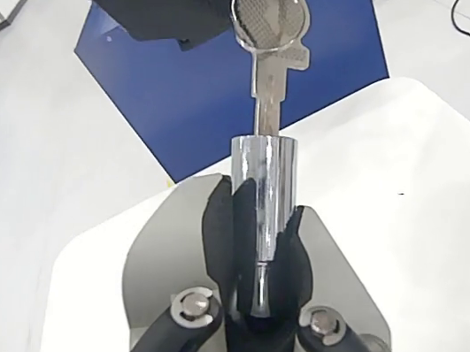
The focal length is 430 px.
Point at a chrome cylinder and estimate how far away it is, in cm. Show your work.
Position in the image: (263, 158)
Edge pixels: (263, 135), (263, 317)
Span in pixels = 317 - 135 = 182 px
Real span ~ 5.1 cm
Distance = focal length * real span / span in pixels = 430 * 5.1 / 182 = 12.0 cm
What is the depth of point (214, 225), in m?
0.114
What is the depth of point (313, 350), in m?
0.087
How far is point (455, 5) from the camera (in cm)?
179.9
